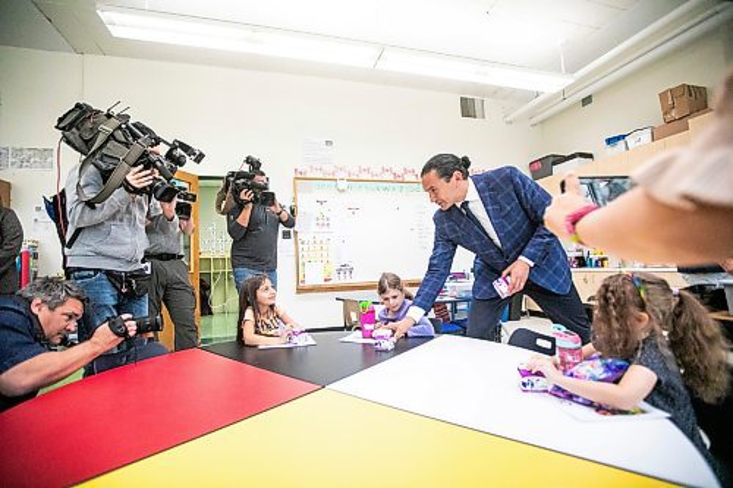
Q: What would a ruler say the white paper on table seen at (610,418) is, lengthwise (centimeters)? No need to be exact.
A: about 28 cm
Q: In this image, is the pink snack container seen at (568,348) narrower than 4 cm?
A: no
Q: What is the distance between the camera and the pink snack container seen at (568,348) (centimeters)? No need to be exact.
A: about 140 cm
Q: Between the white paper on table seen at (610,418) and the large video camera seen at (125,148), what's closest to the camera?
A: the white paper on table
